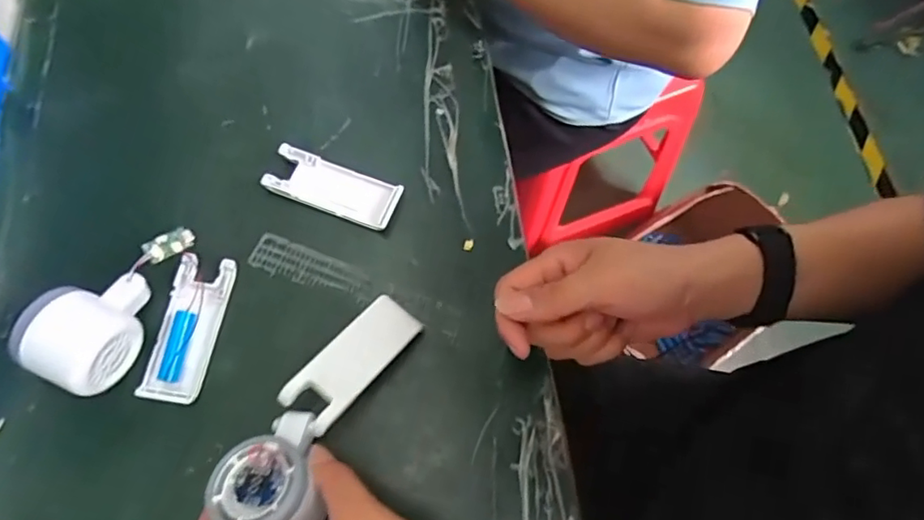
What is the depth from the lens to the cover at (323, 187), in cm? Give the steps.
Edges: (263, 175), (389, 221)
Real size parallel to the image plane ≈ 10.5 cm
Size in pixels = √((389 − 263)² + (221 − 175)²) = 134 px
Focal length ≈ 590 px
Distance from the camera = focal length × real size / size in pixels = 590 × 10.5 / 134 = 46.2 cm
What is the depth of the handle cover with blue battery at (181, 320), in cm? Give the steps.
Edges: (223, 258), (173, 403)
Real size parallel to the image plane ≈ 10.9 cm
Size in pixels = √((223 − 173)² + (403 − 258)²) = 153 px
Distance from the camera = focal length × real size / size in pixels = 590 × 10.9 / 153 = 42.0 cm
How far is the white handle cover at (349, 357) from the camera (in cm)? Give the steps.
Edges: (388, 295), (283, 407)
Real size parallel to the image plane ≈ 10.3 cm
Size in pixels = √((388 − 283)² + (407 − 295)²) = 154 px
Distance from the camera = focal length × real size / size in pixels = 590 × 10.3 / 154 = 39.5 cm
